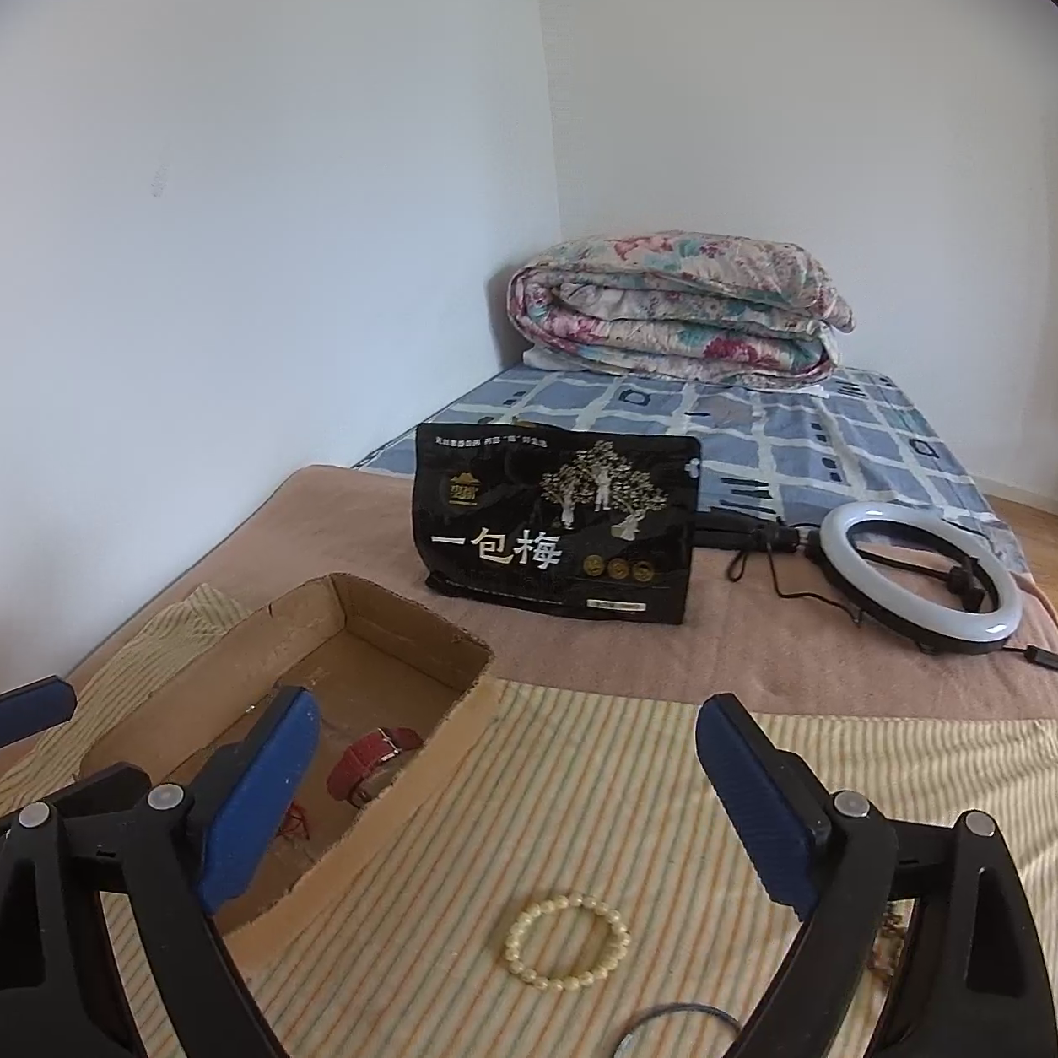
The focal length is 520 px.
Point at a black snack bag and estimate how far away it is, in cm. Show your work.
Pixel: (566, 522)
Endpoints: (413, 511), (693, 531)
Apparent size = sqrt((693 - 413)^2 + (531 - 511)^2) = 281 px
True size ≈ 23.2 cm
Distance from the camera = focal length * true size / apparent size = 520 * 23.2 / 281 = 42.9 cm
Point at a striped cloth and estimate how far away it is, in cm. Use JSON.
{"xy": [585, 793], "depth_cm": 29.0}
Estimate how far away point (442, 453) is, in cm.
43.0
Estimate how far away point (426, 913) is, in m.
0.23
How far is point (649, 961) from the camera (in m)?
0.20
